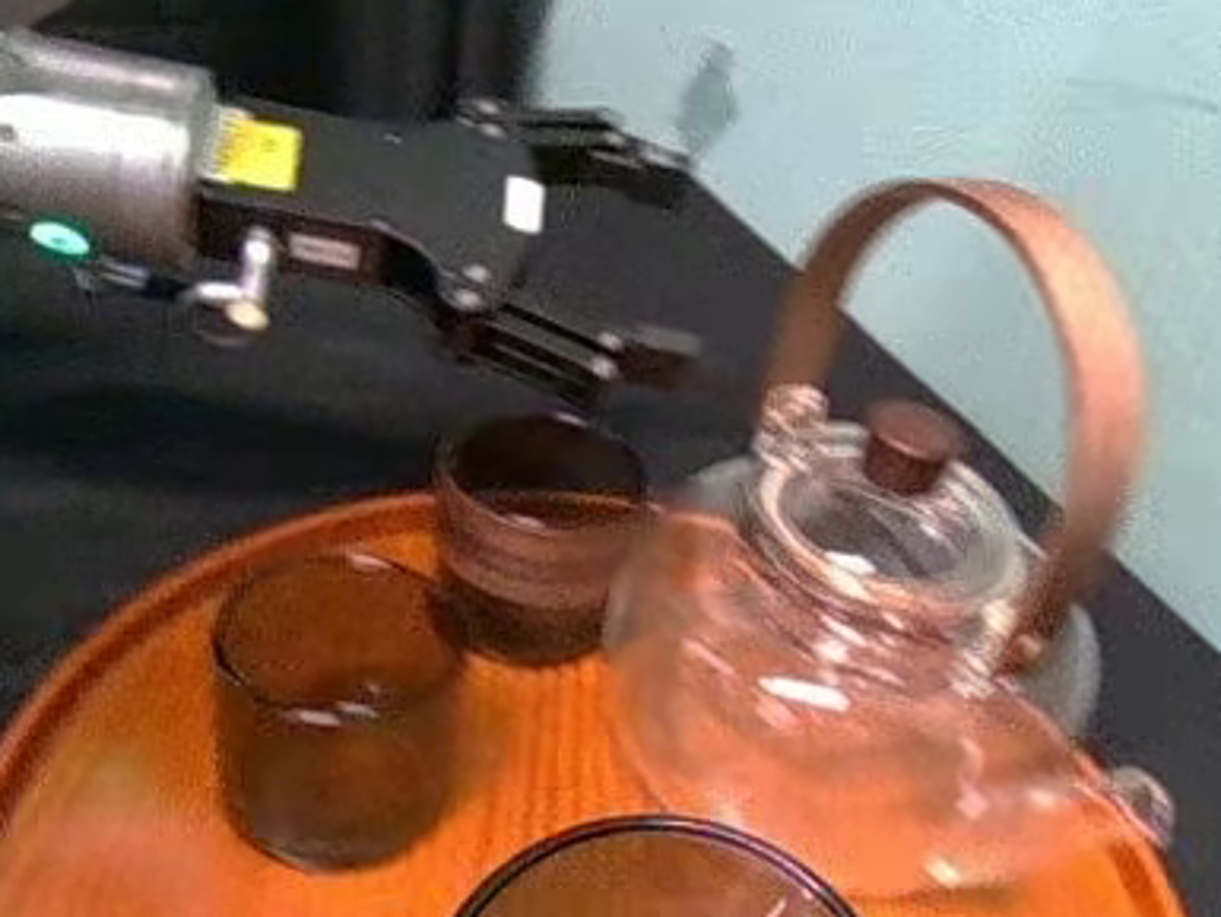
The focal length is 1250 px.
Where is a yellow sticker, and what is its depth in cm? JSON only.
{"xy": [261, 153], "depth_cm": 36.1}
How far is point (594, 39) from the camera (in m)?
0.956
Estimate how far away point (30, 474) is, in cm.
46.0
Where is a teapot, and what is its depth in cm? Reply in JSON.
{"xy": [857, 664], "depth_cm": 32.5}
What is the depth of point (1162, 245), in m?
0.505
